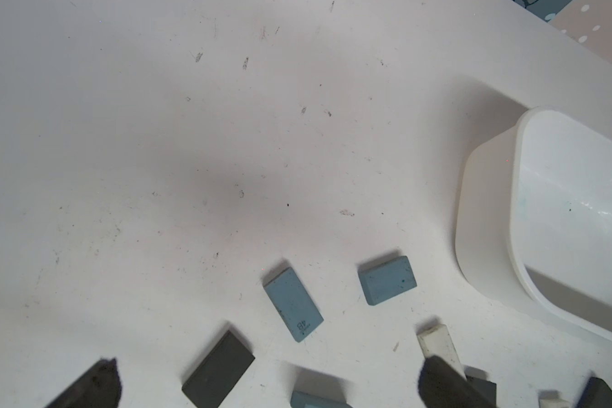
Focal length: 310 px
Prompt: What's the along-axis gap between the gripper tips and the black eraser @ (211, 382)?
Response: 6.5 centimeters

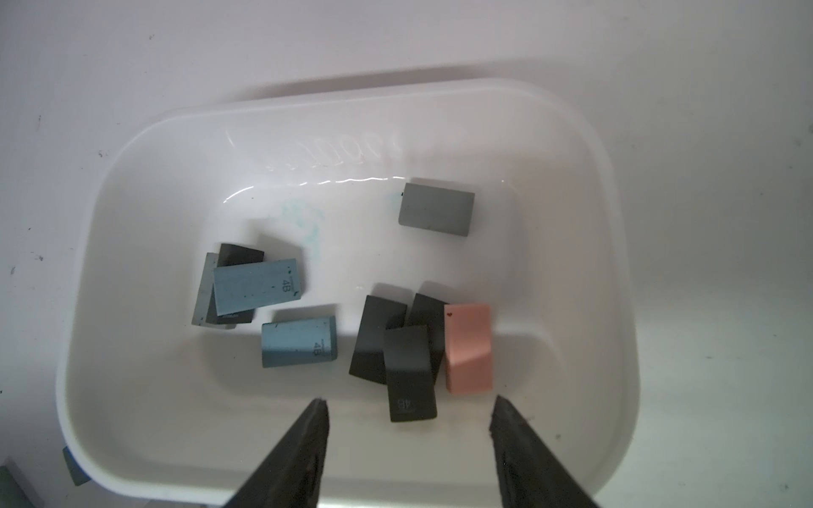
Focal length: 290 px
Prompt: What's the along-axis gap between the gripper tips and the blue eraser @ (297, 343)?
Response: 7.0 centimeters

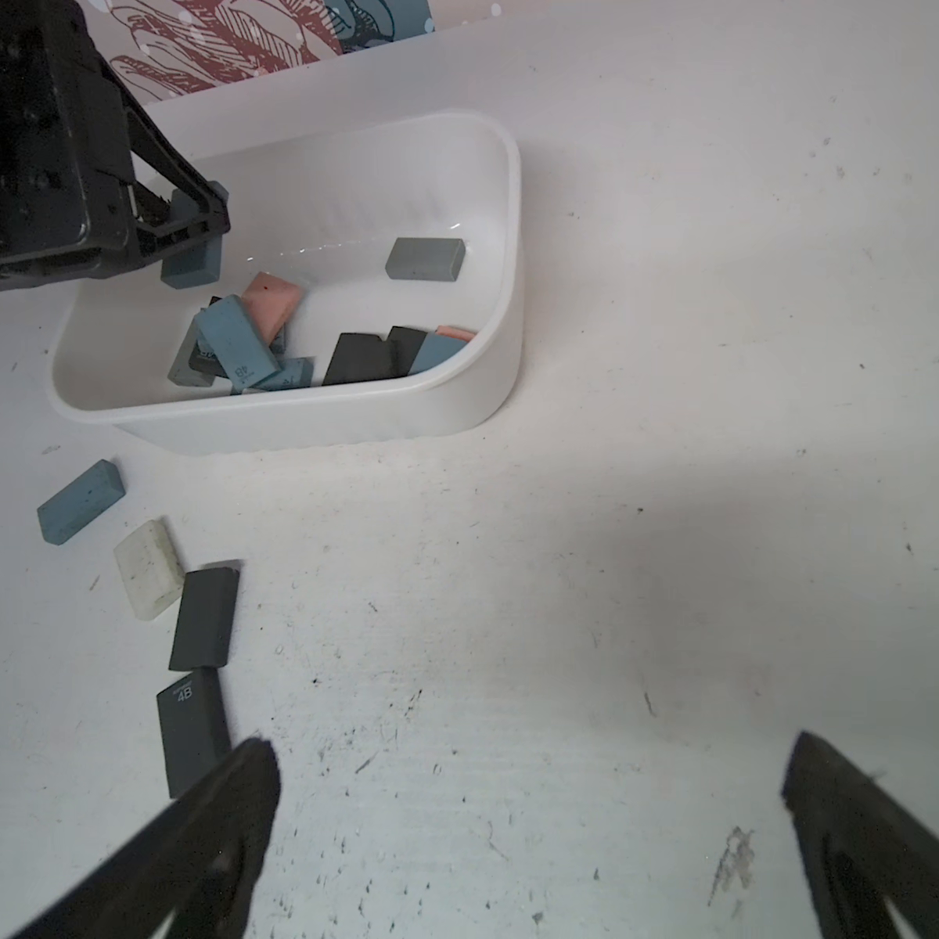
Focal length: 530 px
Prompt: What's the along-axis gap between the gripper tips and the white eraser @ (147, 555)?
Response: 16.4 centimeters

